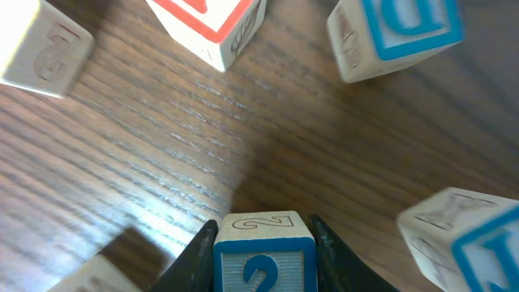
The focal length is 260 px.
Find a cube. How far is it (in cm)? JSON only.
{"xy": [388, 32], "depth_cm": 8.4}
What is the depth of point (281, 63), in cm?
11.2
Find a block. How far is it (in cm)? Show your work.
Position in the image: (263, 251)
Endpoints: (213, 251), (315, 251)
Span in pixels = 315 - 213 = 102 px
Physical span ≈ 3.0 cm
Distance from the camera = focal length * physical span / span in pixels = 260 * 3.0 / 102 = 7.6 cm
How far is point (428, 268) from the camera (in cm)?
10.5
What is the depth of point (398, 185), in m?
0.114
